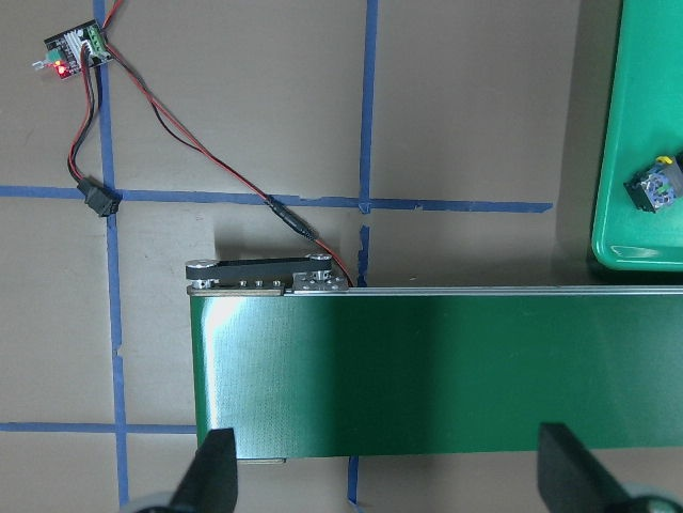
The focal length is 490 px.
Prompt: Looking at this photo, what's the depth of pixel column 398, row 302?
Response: roughly 420 millimetres

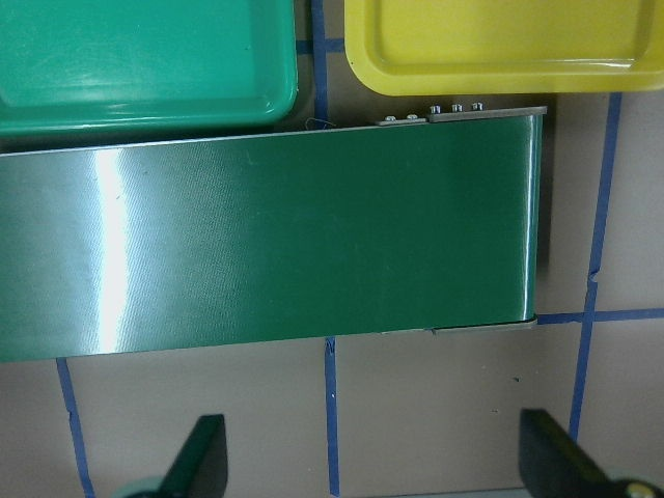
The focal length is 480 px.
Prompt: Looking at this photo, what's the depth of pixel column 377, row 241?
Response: roughly 343 millimetres

